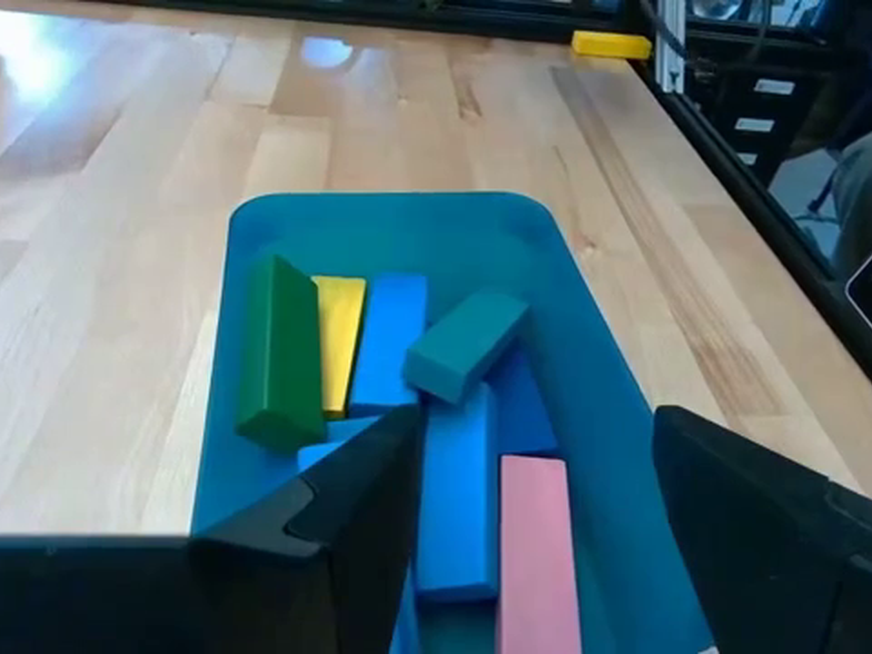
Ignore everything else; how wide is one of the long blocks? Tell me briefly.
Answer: 25 millimetres
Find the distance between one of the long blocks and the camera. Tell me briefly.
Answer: Roughly 212 millimetres from the viewpoint.
